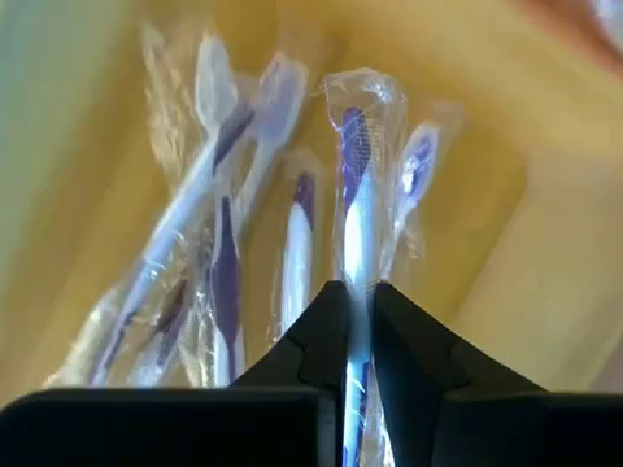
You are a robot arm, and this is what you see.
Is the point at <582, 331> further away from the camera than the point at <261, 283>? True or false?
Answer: true
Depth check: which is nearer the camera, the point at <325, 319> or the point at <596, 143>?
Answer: point at <325, 319>
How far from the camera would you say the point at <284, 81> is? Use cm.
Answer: 14.1
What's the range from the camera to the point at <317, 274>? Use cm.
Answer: 16.0
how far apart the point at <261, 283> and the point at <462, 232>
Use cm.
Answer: 9.0
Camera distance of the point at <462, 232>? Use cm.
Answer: 18.2
